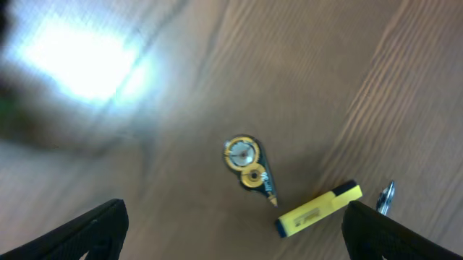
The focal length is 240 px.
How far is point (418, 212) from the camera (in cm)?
32.5
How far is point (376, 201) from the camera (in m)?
0.31
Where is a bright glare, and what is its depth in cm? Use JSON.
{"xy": [82, 56], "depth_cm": 24.7}
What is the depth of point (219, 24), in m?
0.27
